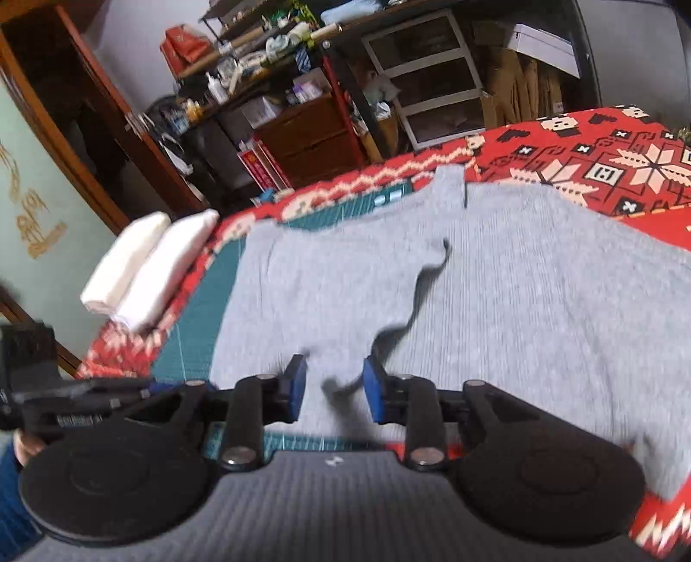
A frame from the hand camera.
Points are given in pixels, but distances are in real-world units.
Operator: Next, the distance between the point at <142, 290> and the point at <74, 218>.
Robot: About 1.47 m.
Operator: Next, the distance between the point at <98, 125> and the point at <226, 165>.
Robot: About 1.47 m.
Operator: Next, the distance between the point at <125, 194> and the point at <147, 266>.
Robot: About 2.91 m.
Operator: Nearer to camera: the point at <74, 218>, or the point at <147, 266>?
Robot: The point at <147, 266>.
